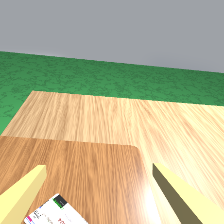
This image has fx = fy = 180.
The card — left of the gripper or not?

Yes.

How big a vertical shift, in the end effector's frame, aims the gripper at the card (cm)?

Down 9.5cm.

How far forward of the tool tip is the card, along the tool axis (cm)?

Roughly 5.7cm.

